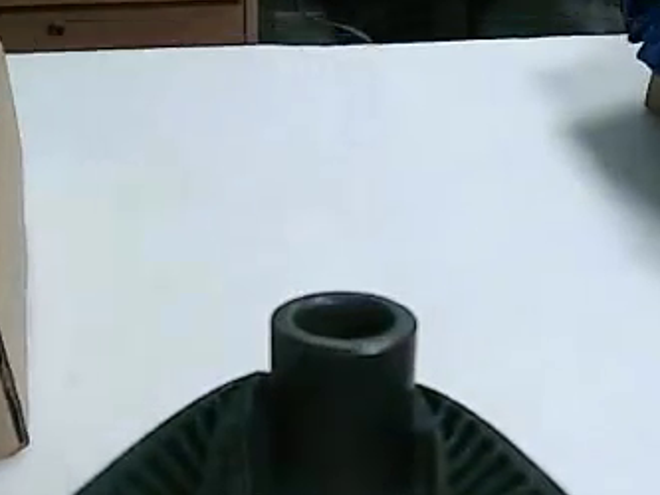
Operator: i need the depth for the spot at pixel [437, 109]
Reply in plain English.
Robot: The spot at pixel [437, 109] sits about 15.1 inches away.
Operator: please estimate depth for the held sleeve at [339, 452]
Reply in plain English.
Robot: I'd estimate 4.8 inches.
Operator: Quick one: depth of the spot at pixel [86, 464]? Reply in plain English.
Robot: It's 9.7 inches away.
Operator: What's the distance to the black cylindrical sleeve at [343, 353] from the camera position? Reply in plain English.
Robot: 4.6 inches.
